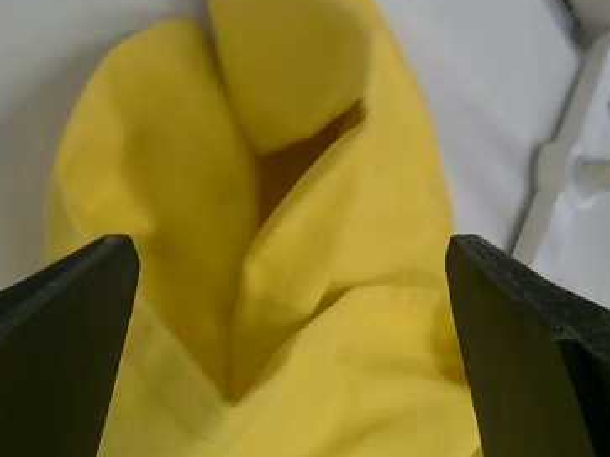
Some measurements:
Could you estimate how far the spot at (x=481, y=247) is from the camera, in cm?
Approx. 13.2 centimetres.
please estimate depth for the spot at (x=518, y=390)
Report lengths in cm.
Approx. 10.3 centimetres.
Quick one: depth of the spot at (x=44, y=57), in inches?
Approx. 11.4 inches.
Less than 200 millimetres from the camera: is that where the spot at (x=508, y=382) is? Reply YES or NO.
YES.
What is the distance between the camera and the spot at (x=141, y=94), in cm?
Approx. 30.5 centimetres.
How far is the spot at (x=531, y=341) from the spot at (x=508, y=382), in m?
Approx. 0.015 metres.
